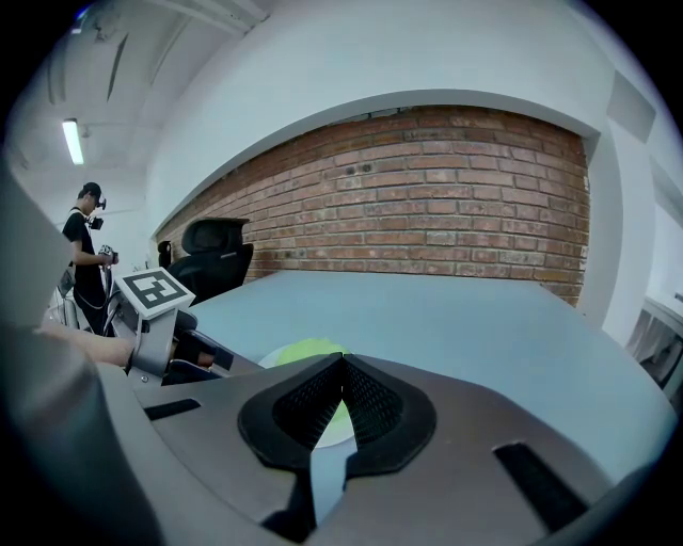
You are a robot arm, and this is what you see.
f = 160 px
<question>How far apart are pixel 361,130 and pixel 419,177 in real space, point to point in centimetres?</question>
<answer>30.9</answer>
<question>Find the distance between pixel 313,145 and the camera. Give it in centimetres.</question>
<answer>61.4</answer>
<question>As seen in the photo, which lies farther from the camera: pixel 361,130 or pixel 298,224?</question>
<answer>pixel 298,224</answer>
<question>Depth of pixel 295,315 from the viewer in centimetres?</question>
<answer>37.9</answer>
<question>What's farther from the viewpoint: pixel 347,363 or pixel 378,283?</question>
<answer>pixel 378,283</answer>
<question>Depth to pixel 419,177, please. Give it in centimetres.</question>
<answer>50.6</answer>
